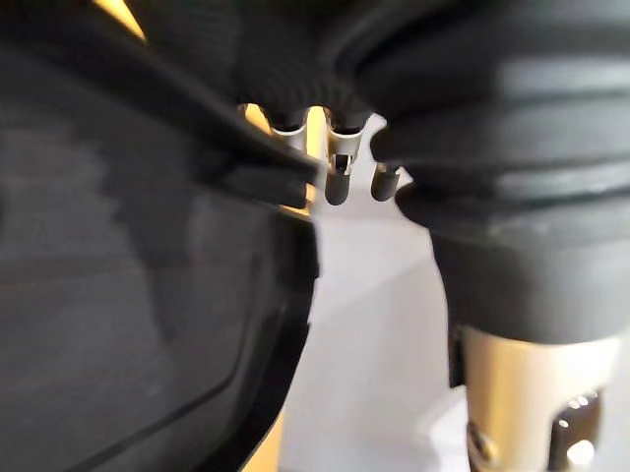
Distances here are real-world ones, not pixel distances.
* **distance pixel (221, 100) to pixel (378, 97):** 5.5 centimetres
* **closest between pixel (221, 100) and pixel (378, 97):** Pixel (378, 97)
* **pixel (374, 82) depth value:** 6.2 centimetres
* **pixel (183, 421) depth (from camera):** 14.1 centimetres
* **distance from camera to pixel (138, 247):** 11.8 centimetres
